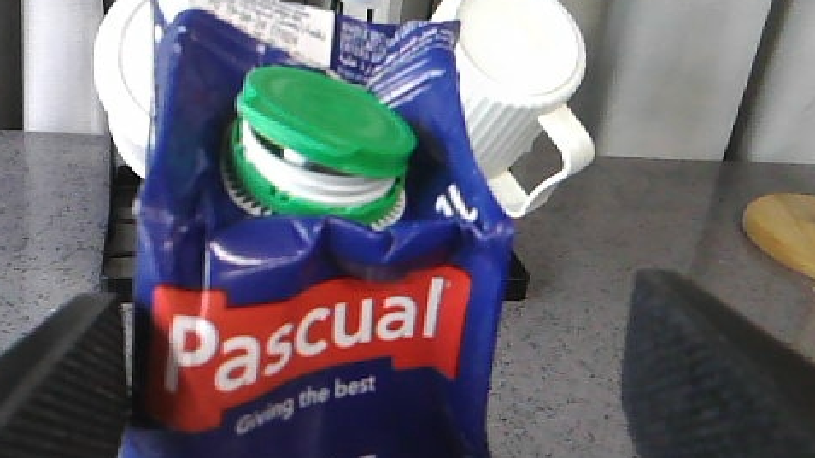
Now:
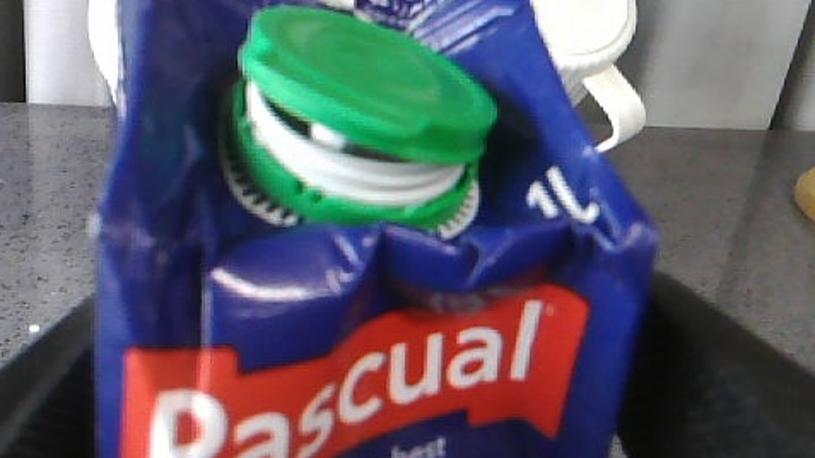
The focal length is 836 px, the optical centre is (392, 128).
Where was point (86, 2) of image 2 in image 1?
[84, 37]
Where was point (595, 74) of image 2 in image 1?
[548, 112]
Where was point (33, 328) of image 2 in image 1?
hidden
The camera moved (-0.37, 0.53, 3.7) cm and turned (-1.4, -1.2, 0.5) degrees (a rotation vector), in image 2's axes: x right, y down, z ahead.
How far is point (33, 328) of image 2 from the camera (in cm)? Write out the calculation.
Match in image 1: hidden, so can't triangulate
Depth ≈ 34.3 cm
